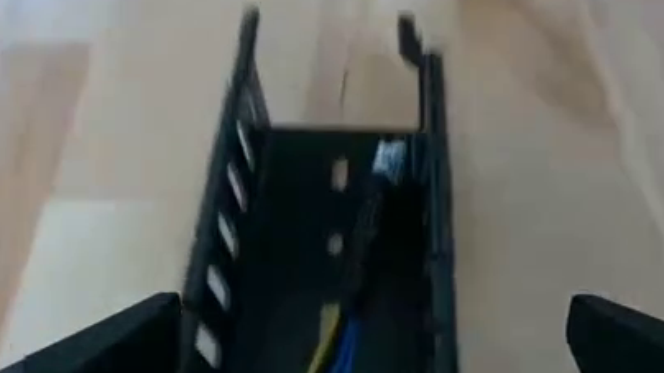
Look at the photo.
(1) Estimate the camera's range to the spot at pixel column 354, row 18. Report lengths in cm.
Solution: 21 cm
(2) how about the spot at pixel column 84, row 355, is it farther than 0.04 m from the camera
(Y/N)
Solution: Y
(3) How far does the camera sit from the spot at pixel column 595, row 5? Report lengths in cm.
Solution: 21 cm
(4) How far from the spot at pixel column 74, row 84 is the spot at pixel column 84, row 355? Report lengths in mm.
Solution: 145 mm
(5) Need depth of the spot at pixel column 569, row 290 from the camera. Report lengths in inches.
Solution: 6 in
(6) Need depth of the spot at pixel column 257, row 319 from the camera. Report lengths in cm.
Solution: 13 cm
